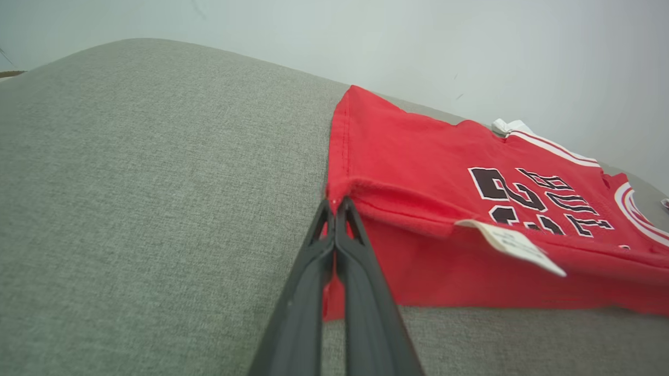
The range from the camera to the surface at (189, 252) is 138 millimetres.
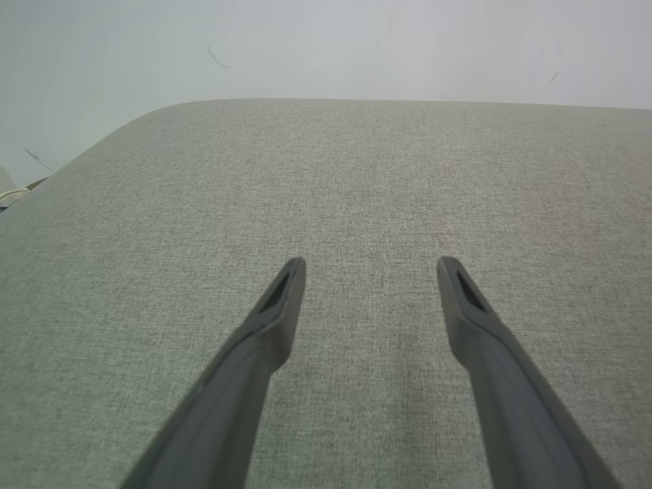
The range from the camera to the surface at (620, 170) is 227 millimetres.
